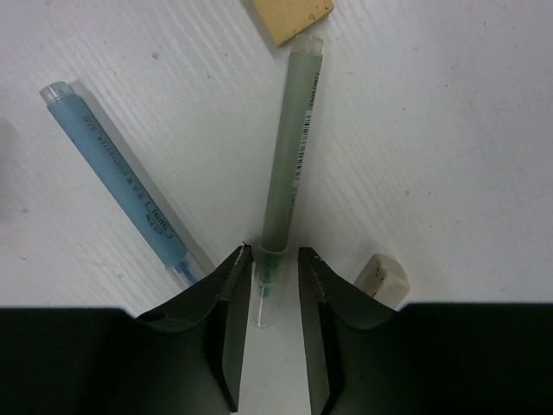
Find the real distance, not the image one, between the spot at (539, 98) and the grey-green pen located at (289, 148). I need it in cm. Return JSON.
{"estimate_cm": 9.4}
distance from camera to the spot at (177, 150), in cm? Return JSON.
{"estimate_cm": 13.3}
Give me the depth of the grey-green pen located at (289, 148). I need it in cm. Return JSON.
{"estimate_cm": 12.6}
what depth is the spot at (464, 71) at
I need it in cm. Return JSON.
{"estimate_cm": 12.1}
